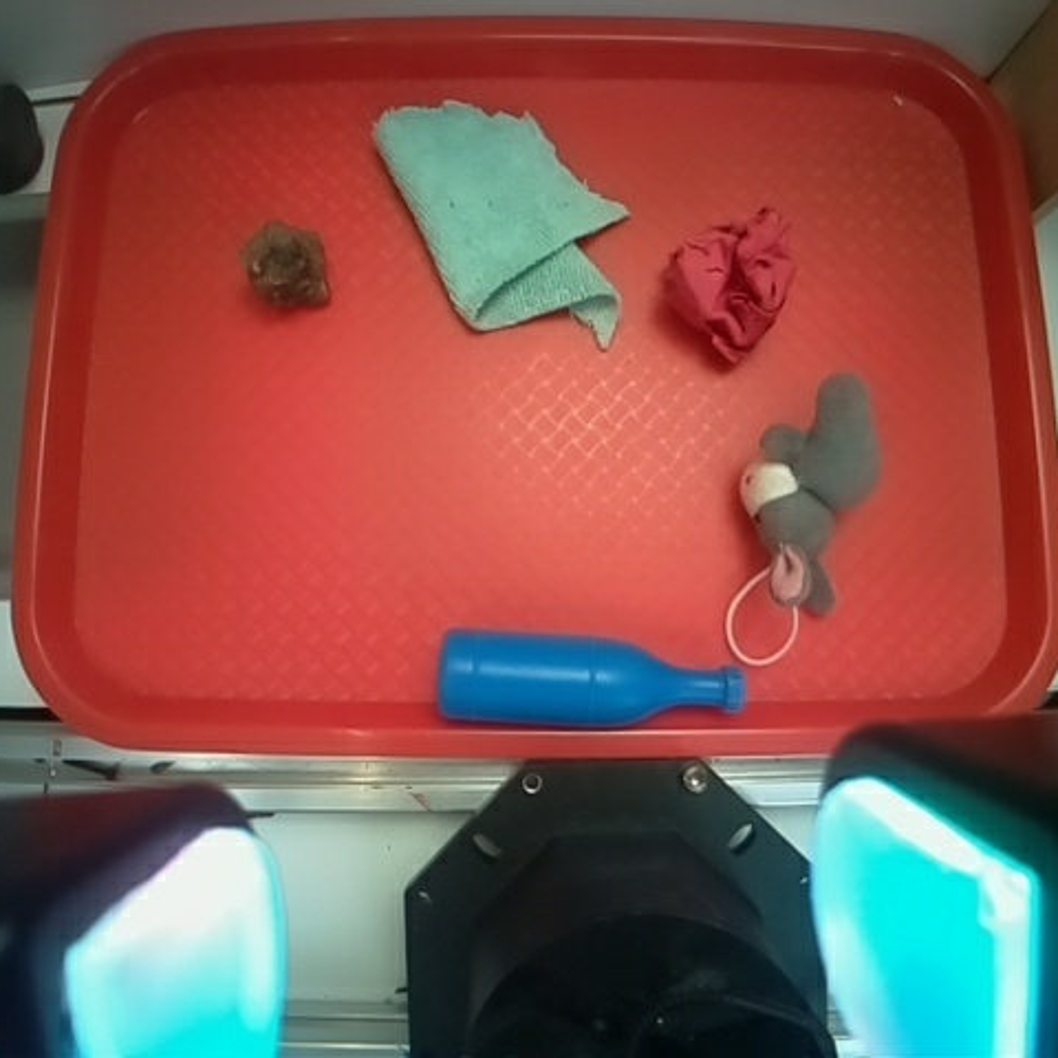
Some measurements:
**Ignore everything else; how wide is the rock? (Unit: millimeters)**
30 millimetres.

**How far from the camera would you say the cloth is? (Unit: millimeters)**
284 millimetres.

